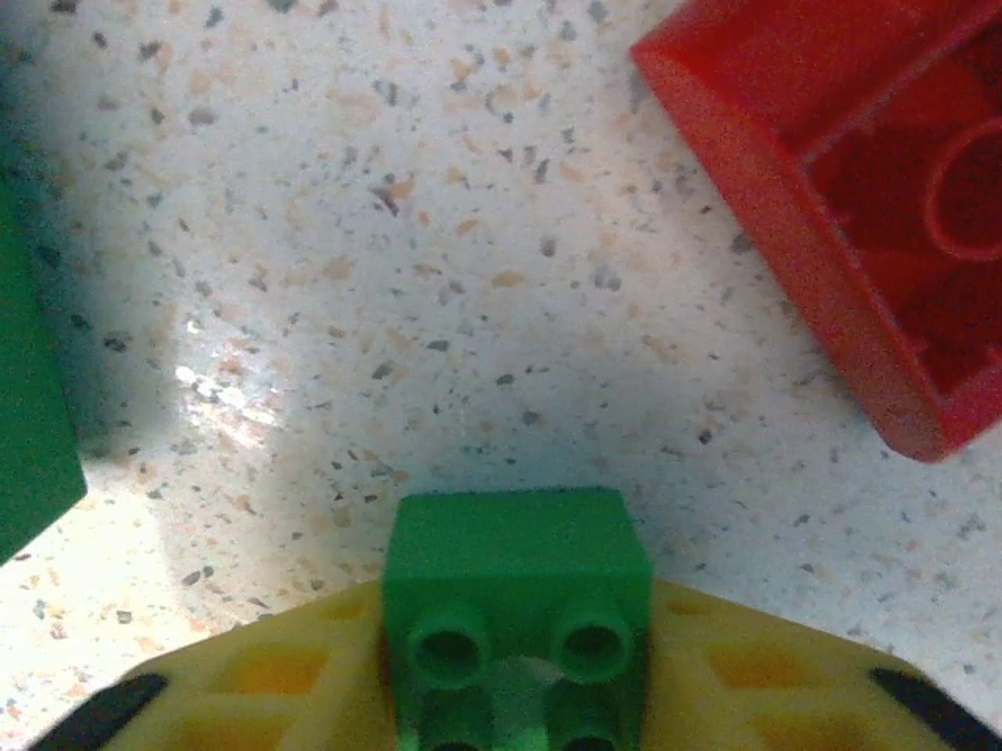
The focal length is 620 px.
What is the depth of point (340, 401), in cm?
8.2
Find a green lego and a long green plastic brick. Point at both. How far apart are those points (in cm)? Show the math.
Green lego: at (517, 593), depth ≈ 7.1 cm
Long green plastic brick: at (39, 465), depth ≈ 6.9 cm
Gap across the image ≈ 5.7 cm
Depth gap = 7.1 − 6.9 = 0.2 cm
Total distance = √(gap across the image² + depth gap²) = √(5.7² + 0.2²) = 5.7 cm
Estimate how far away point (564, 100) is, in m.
0.072
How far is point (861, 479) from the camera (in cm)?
9.1
